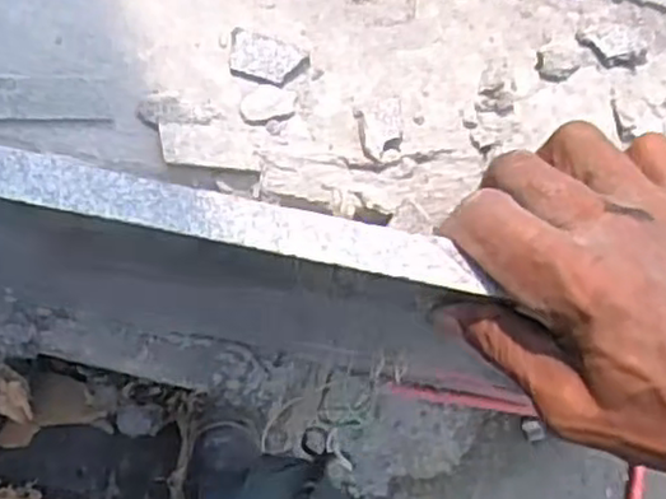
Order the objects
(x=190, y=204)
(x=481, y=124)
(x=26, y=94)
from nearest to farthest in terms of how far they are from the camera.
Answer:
(x=190, y=204)
(x=26, y=94)
(x=481, y=124)

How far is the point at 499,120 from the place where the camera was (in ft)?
1.246

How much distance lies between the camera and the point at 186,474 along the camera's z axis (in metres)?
1.073

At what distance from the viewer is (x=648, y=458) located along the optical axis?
0.282 metres

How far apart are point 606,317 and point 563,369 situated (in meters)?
0.030

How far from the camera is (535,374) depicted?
0.297 m

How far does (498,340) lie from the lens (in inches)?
12.23

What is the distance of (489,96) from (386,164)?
5.6 centimetres

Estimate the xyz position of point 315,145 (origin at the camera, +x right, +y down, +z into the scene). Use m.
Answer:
(-0.008, -0.045, 0.367)

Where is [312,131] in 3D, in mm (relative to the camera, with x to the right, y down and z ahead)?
(-9, -51, 368)

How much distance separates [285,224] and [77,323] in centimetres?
85.2

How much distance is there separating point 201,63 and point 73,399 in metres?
0.973

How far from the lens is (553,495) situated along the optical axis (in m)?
1.475

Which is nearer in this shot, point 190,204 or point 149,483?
point 190,204

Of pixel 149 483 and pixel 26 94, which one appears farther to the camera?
pixel 149 483

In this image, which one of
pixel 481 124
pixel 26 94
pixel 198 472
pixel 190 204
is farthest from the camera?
pixel 198 472

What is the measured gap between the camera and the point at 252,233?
29.3cm

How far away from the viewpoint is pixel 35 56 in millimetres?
350

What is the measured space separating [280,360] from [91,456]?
0.304 meters

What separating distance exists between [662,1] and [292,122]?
0.176 m

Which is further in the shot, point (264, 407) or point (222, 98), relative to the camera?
point (264, 407)

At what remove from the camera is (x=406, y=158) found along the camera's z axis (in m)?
0.370

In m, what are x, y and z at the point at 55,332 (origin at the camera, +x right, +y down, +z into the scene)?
(-0.364, 0.109, 1.074)
